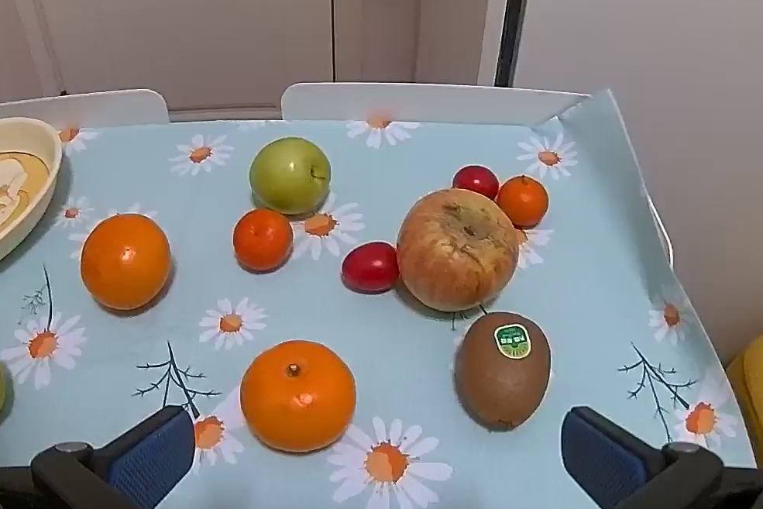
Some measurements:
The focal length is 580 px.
1. Suppose the image is mirrored across its vertical midline. Is the kiwi then right or left of centre?
(A) right
(B) left
B
2. Suppose the image is cut in two down the middle and only the left piece is saved. Is the kiwi in the saved piece?
(A) yes
(B) no
B
